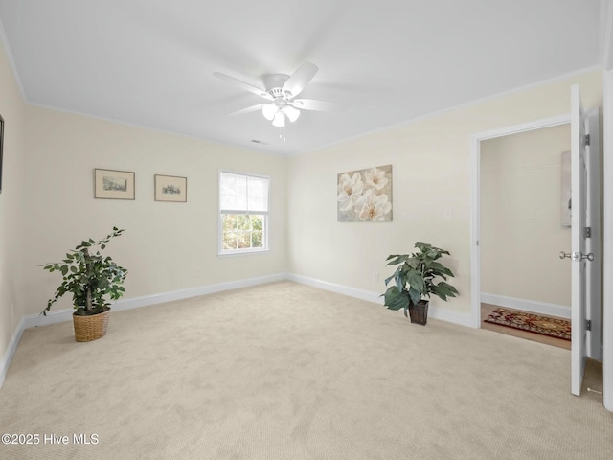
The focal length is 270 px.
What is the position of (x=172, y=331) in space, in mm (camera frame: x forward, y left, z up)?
(2961, 1440, -1089)

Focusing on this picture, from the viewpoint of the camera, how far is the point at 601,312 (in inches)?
91.0

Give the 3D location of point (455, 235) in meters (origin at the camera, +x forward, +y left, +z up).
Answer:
(3.21, -1.74, -0.06)

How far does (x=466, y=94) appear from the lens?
2.88 m

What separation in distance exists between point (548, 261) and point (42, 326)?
6.17m

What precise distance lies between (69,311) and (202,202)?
2170 mm

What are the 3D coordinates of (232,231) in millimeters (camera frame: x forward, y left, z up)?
(4875, 1317, -25)

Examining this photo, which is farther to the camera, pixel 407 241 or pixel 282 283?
pixel 282 283

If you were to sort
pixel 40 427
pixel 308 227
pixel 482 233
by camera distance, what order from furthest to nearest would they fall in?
1. pixel 308 227
2. pixel 482 233
3. pixel 40 427

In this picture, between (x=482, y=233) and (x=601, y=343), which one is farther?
(x=482, y=233)

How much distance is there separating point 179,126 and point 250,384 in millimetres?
3446

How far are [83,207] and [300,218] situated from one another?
325cm

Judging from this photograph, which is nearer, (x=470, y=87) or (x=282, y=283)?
(x=470, y=87)

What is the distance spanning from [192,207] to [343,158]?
2536mm

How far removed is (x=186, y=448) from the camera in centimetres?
143

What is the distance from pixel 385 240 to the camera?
392cm

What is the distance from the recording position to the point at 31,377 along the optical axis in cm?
207

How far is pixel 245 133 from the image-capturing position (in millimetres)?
4164

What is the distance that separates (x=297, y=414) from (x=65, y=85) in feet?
11.7

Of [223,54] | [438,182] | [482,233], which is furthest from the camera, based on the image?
[482,233]

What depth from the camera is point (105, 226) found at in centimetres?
355

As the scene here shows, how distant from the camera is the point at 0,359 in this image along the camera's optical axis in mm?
2023

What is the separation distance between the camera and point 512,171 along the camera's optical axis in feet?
12.6
